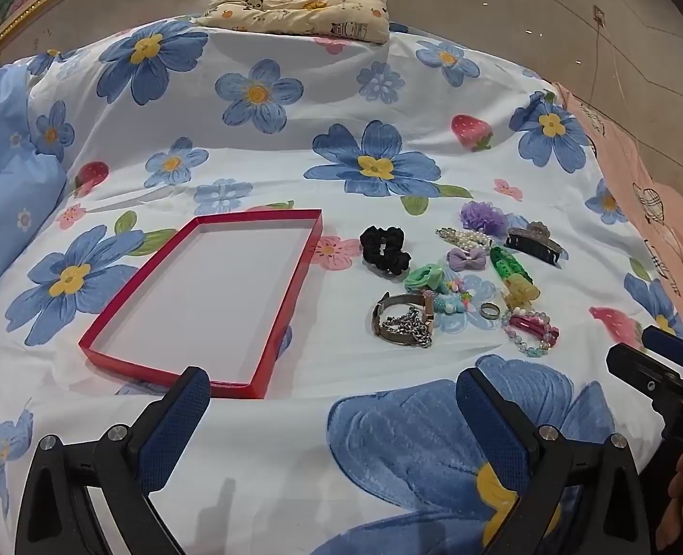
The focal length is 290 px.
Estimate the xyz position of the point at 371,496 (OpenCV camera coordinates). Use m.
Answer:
(0.018, 0.127, 0.137)

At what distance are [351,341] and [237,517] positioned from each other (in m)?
0.171

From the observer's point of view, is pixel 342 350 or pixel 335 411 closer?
pixel 335 411

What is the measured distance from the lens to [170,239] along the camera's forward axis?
372mm

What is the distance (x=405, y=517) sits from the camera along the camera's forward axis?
0.125 meters

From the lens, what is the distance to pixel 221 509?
4.63 inches

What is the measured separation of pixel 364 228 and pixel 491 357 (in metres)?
0.251

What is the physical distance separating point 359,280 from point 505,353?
0.172 metres

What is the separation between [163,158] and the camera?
51.2cm

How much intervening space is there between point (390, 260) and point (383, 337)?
100mm

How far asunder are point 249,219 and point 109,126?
460mm

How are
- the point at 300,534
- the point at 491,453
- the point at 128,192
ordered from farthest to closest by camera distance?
the point at 128,192, the point at 300,534, the point at 491,453

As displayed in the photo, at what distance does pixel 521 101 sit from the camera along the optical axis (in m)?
0.583

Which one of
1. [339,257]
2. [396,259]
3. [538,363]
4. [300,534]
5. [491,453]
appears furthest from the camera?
[339,257]

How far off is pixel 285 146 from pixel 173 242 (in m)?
0.321

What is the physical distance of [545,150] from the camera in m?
0.573

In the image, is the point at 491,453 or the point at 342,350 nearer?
the point at 491,453

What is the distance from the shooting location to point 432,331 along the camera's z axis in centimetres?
26.1

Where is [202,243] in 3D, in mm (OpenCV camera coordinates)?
(-202, -50, 394)

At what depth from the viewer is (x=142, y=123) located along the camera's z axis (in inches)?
18.43

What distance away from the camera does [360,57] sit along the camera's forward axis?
1.720ft

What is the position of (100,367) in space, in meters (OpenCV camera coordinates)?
(-0.241, 0.088, 0.211)

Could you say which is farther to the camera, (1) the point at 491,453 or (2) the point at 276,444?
(2) the point at 276,444
